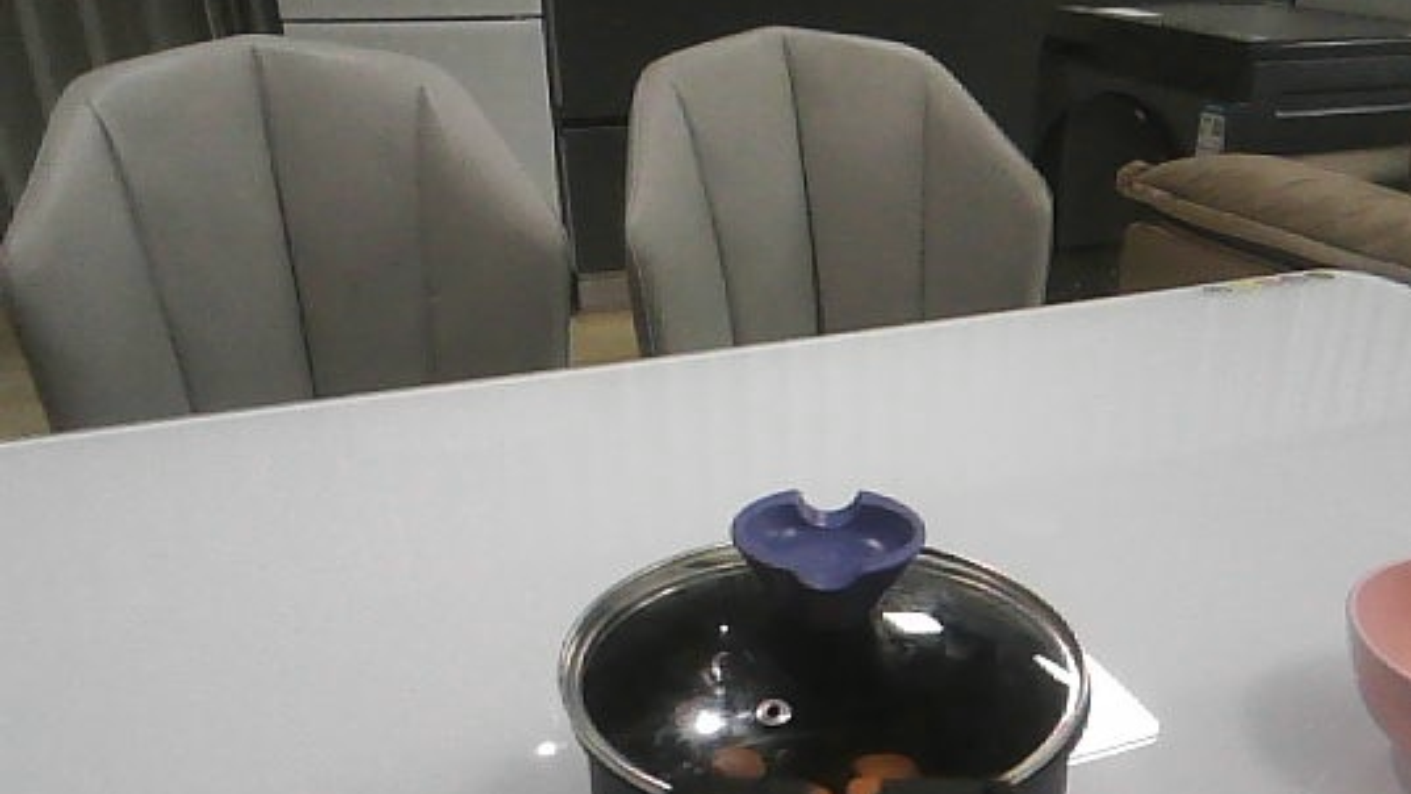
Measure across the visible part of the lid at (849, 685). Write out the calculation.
True size ≈ 16.6 cm
Endpoints: (563, 682), (1086, 688)
Size in the image = √((1086 - 563)² + (688 - 682)²) = 523 px
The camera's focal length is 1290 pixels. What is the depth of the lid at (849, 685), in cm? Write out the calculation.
Distance = focal length · true size / size in the image = 1290 · 16.6 / 523 = 40.9 cm
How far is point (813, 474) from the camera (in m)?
0.77
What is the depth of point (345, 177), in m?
1.25
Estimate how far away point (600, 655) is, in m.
0.43
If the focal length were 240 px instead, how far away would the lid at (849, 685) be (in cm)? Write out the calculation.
Distance = focal length · true size / size in the image = 240 · 16.6 / 523 = 7.6 cm
